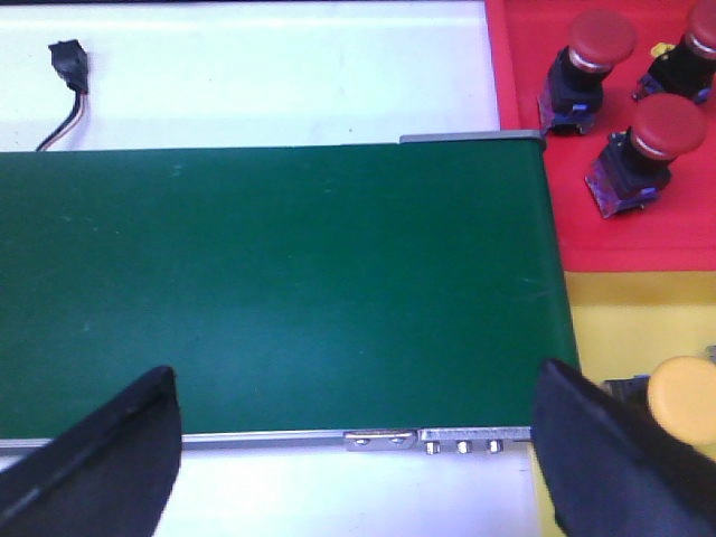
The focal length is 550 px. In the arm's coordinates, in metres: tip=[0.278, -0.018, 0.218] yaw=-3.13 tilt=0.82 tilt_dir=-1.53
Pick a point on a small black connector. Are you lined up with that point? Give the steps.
Small black connector: pixel (71, 66)
Going straight down, the gripper lands at: (381, 482)
Gap right in the picture ~ -0.209 m
Gap up in the picture ~ 0.272 m
Picture right, in the arm's axes = (cos(yaw), sin(yaw)) = (cos(-3.13), sin(-3.13)) = (-1.000, -0.012)
Picture up, in the arm's axes = (-sin(yaw), cos(yaw)) = (0.012, -1.000)
Move = gap right * picture right + gap up * picture up = -0.209 * (-1.000, -0.012) + 0.272 * (0.012, -1.000) = (0.212, -0.269) m
Goal = tip + move = (0.278, -0.018) + (0.212, -0.269) = (0.490, -0.287) m
Length of the move = sqrt(0.212**2 + (-0.269)**2) = 0.342 m
Lined up (within 0.02 m)? 0.342 >= 0.02, so no
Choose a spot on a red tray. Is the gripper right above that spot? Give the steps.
Red tray: pixel (669, 235)
Going straight down, the gripper lands at: (381, 482)
Gap right in the picture ~ 0.185 m
Gap up in the picture ~ 0.140 m
Picture right, in the arm's axes = (cos(yaw), sin(yaw)) = (cos(-3.13), sin(-3.13)) = (-1.000, -0.012)
Picture up, in the arm's axes = (-sin(yaw), cos(yaw)) = (0.012, -1.000)
Move = gap right * picture right + gap up * picture up = 0.185 * (-1.000, -0.012) + 0.140 * (0.012, -1.000) = (-0.183, -0.142) m
Goal = tip + move = (0.278, -0.018) + (-0.183, -0.142) = (0.095, -0.160) m
Length of the move = sqrt((-0.183)**2 + (-0.142)**2) = 0.232 m
Lined up (within 0.02 m)? 0.232 >= 0.02, so no
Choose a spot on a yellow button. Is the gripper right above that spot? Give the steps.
Yellow button: pixel (682, 385)
Going straight down, the gripper lands at: (381, 482)
Gap right in the picture ~ 0.132 m
Gap up in the picture ~ 0.031 m
Picture right, in the arm's axes = (cos(yaw), sin(yaw)) = (cos(-3.13), sin(-3.13)) = (-1.000, -0.012)
Picture up, in the arm's axes = (-sin(yaw), cos(yaw)) = (0.012, -1.000)
Move = gap right * picture right + gap up * picture up = 0.132 * (-1.000, -0.012) + 0.031 * (0.012, -1.000) = (-0.132, -0.033) m
Goal = tip + move = (0.278, -0.018) + (-0.132, -0.033) = (0.146, -0.051) m
Length of the move = sqrt((-0.132)**2 + (-0.033)**2) = 0.136 m
Lined up (within 0.02 m)? 0.136 >= 0.02, so no
